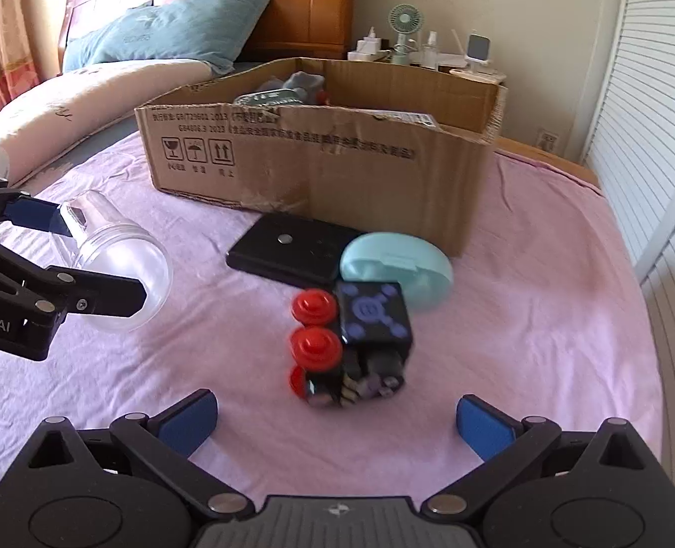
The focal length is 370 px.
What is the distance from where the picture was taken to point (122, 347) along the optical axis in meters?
0.167

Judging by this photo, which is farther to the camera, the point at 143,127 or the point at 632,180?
the point at 632,180

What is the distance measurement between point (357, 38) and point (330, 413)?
1309 millimetres

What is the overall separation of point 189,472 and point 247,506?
0.016 m

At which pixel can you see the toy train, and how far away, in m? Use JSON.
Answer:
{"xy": [350, 342], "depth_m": 0.141}

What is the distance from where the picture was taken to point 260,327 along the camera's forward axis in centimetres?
18.0

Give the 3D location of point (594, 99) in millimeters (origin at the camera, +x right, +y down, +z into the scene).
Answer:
(842, -606, 916)

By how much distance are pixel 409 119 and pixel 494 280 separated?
21.5cm

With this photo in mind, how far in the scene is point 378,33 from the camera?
107.8cm

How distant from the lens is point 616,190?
2.369 feet

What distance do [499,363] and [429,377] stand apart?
38 mm

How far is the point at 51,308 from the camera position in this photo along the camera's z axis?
0.090 m

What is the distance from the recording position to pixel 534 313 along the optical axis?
190 mm

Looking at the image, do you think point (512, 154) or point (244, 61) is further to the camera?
point (244, 61)

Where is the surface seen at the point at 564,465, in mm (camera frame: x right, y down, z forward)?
(58, 47, 72)

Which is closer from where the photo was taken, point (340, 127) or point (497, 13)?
point (340, 127)

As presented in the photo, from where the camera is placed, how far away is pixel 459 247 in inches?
8.09

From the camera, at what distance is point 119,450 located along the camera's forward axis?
6.9 centimetres
